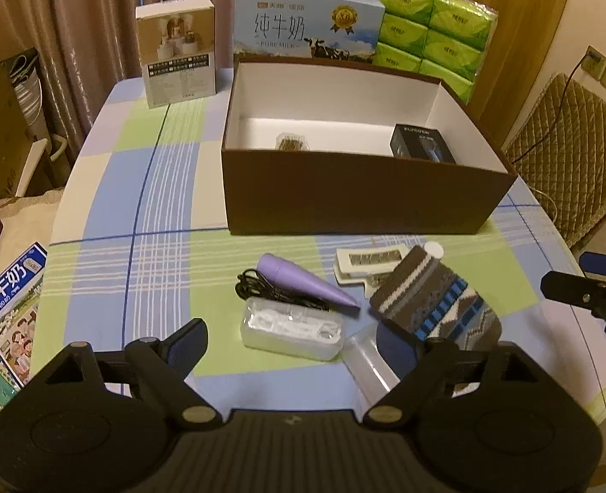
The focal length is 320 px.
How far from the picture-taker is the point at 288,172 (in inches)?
11.49

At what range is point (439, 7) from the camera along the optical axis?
1.564 feet

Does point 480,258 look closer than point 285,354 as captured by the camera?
No

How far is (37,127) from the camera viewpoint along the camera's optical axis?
0.981 metres

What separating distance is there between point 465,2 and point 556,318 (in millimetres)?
621

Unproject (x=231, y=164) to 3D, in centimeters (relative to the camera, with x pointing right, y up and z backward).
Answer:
(-6.4, 7.5, -27.7)

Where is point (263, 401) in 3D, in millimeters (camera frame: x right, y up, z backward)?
(-34, -137, -256)

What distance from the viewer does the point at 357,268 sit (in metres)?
0.324

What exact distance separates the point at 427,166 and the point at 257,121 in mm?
307

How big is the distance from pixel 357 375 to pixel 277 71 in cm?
42.4

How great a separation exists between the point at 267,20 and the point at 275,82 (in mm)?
157

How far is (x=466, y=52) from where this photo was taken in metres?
0.520

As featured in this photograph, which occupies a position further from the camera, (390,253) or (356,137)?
(356,137)

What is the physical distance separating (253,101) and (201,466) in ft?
1.667

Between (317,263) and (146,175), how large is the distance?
26.7 centimetres

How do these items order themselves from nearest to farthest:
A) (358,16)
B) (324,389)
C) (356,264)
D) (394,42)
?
(324,389)
(356,264)
(358,16)
(394,42)

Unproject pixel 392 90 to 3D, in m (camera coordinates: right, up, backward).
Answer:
(0.150, 0.259, -0.470)

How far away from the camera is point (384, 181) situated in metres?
0.312

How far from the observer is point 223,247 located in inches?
13.85

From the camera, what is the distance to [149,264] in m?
0.325

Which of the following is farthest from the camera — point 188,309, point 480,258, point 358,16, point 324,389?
point 358,16

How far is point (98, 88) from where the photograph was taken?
1.163 meters

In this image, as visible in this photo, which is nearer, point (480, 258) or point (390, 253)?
point (390, 253)
